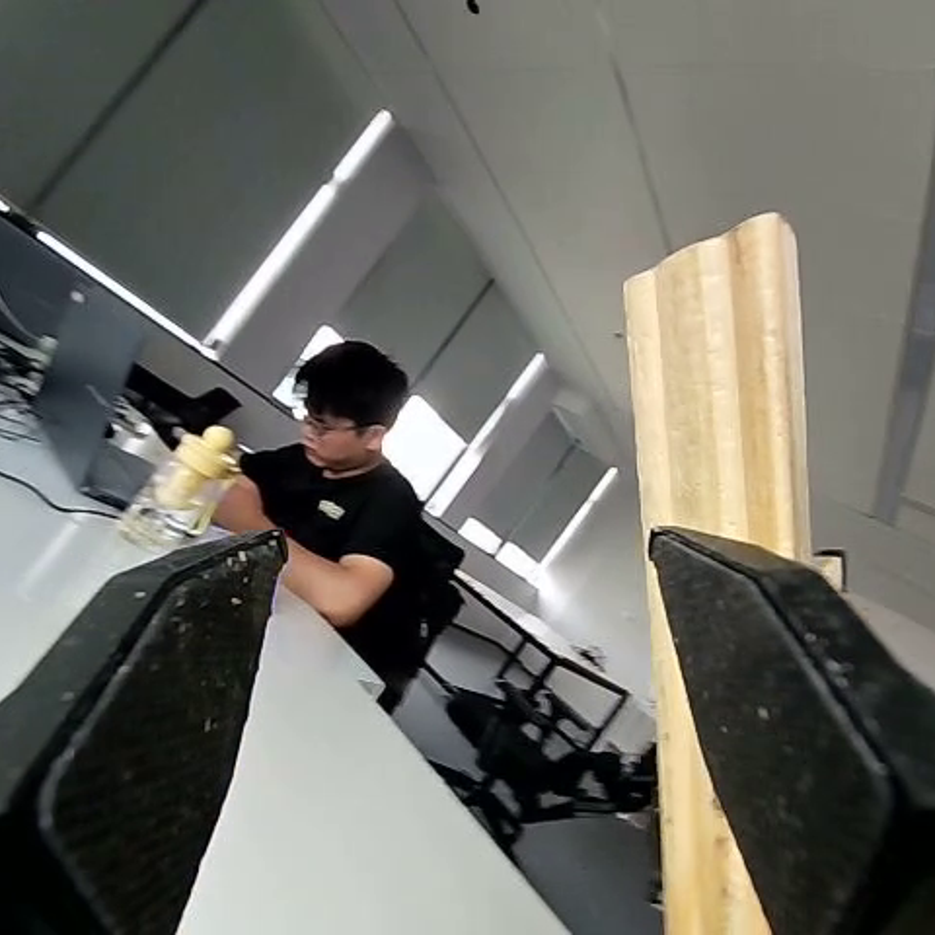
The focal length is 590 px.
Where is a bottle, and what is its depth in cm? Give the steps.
Position in the image: (170, 511)
Opposite edges: (146, 545), (230, 433)
Size in pixels = sqrt((230 - 146)^2 + (545 - 433)^2) = 140 px
Actual size ≈ 18.3 cm
Distance from the camera = focal length * actual size / size in pixels = 590 * 18.3 / 140 = 77.1 cm
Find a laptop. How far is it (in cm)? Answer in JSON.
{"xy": [102, 476], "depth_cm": 88.0}
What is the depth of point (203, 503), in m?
0.805
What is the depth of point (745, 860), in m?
0.072
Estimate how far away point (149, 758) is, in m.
0.062
